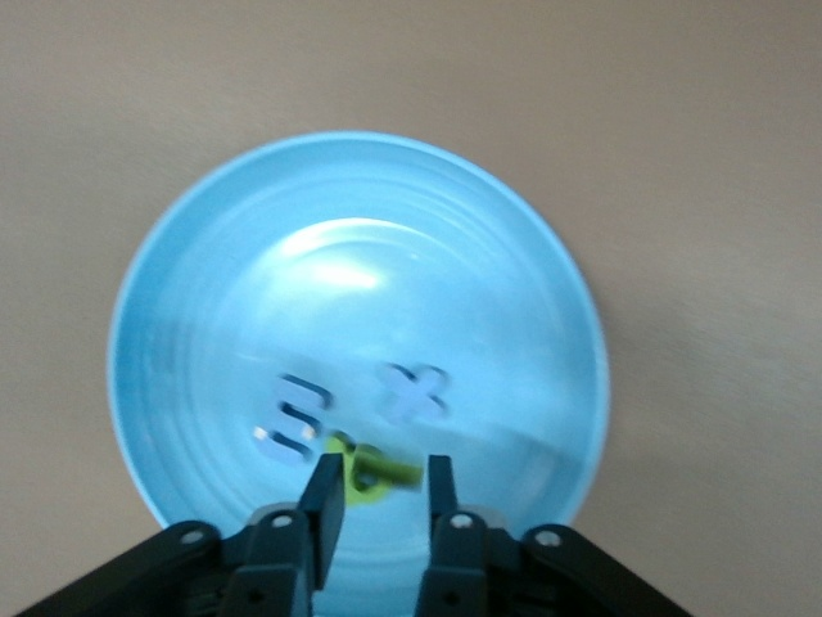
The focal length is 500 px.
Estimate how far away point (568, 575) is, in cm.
9.7
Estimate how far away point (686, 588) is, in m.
0.220
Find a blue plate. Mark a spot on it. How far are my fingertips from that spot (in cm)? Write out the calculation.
Where the fingertips would meet: pixel (383, 502), depth ≈ 16.4 cm
Blue plate: pixel (355, 286), depth ≈ 21.3 cm
Forward = object depth - fingertip depth = 21.3 - 16.4 = 4.9 cm
Right of the fingertips ≈ -1.5 cm
Down from the fingertips ≈ -7.4 cm
Total distance = sqrt(forward^2 + right^2 + down^2) = sqrt(4.9^2 + (-1.5)^2 + (-7.4)^2) = 9.0 cm
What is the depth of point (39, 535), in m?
0.244
